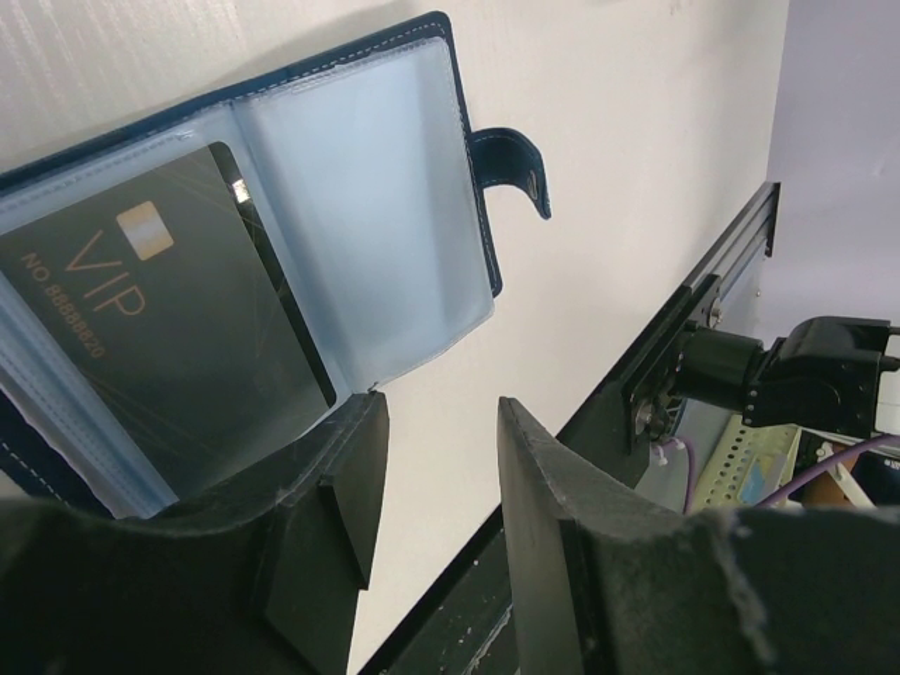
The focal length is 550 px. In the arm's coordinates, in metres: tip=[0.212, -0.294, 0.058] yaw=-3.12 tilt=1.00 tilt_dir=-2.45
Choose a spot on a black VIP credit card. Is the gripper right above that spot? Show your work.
Black VIP credit card: at (155, 281)
Going straight down, the gripper lands at: (342, 365)
Offset right in the image ≈ -0.052 m
Offset up in the image ≈ 0.037 m
Image right, in the arm's axes = (cos(yaw), sin(yaw)) = (cos(-3.12), sin(-3.12)) = (-1.000, -0.022)
Image up, in the arm's axes = (-sin(yaw), cos(yaw)) = (0.022, -1.000)
Move = offset right × image right + offset up × image up = -0.052 × (-1.000, -0.022) + 0.037 × (0.022, -1.000) = (0.053, -0.036) m
Target = tip + move = (0.212, -0.294) + (0.053, -0.036) = (0.265, -0.330) m
Distance to move = √(0.053² + (-0.036)²) = 0.064 m
Lined up (within 0.02 m)? 0.064 ≥ 0.02, so no
